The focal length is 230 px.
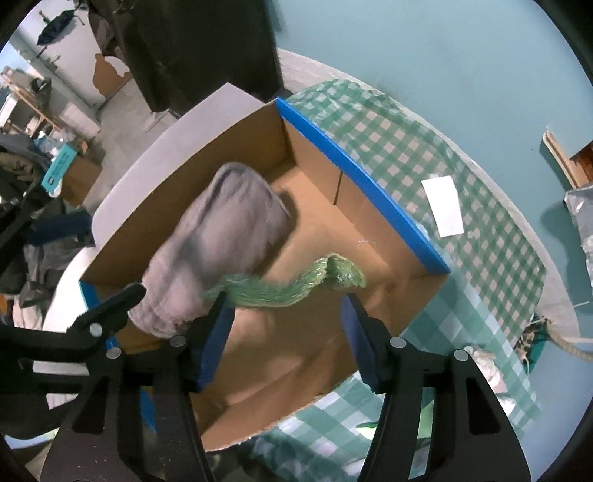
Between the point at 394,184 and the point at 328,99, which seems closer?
the point at 394,184

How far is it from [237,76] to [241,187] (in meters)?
0.83

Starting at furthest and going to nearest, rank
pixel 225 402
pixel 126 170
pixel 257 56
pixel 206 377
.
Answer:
pixel 126 170 → pixel 257 56 → pixel 225 402 → pixel 206 377

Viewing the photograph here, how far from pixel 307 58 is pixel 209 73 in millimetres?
400

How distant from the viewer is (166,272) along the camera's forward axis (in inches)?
8.35

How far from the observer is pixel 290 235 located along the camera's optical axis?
0.28m

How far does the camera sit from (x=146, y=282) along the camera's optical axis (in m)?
0.21

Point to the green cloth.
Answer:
(282,289)

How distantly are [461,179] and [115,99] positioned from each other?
2.89 meters

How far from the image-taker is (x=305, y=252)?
27.2cm

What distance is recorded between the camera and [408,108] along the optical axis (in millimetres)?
615

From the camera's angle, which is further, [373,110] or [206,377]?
[373,110]

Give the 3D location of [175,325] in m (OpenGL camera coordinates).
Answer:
(-0.123, -0.093, -0.217)

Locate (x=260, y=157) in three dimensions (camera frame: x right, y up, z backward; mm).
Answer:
(-33, 100, -265)

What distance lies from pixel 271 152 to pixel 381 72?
633 millimetres

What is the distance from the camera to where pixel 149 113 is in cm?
135.6

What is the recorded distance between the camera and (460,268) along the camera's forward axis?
54.7 centimetres

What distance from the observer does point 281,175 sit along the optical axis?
0.30 m
